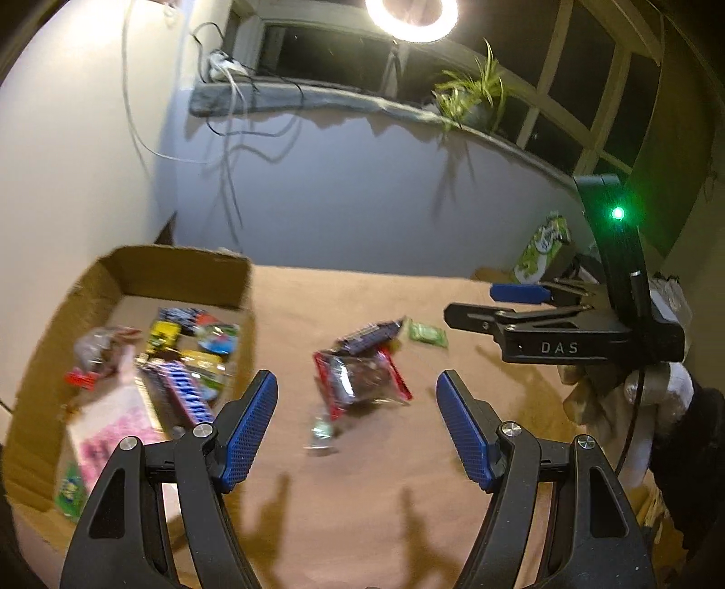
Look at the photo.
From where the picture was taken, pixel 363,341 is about 23.4 cm away.
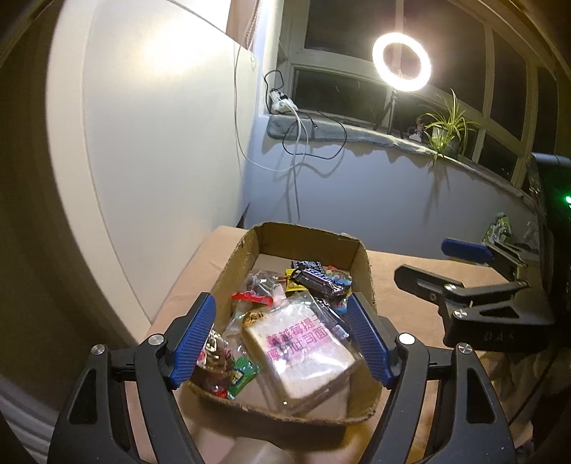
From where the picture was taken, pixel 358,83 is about 113.5 cm away.
